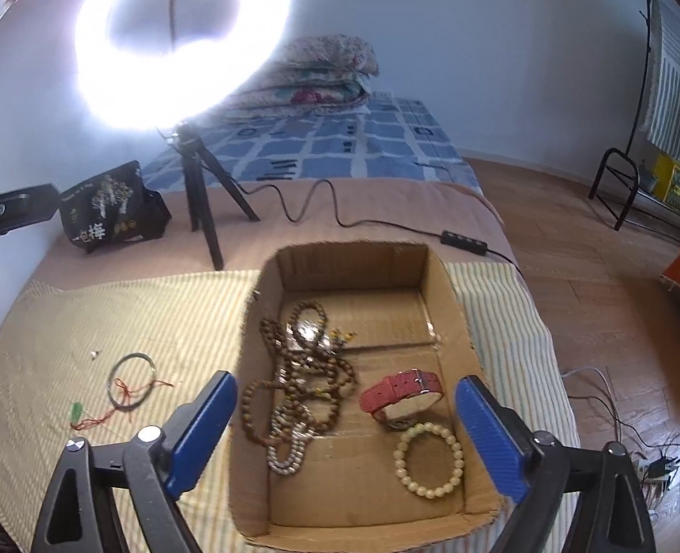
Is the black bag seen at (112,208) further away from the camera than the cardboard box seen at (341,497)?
yes
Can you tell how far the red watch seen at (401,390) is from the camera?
approximately 19.0 cm
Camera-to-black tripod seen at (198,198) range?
approximately 34.9 cm
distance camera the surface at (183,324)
approximately 31.0 cm
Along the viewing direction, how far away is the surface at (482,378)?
approximately 18.9 cm
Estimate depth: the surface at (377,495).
approximately 17.9 cm
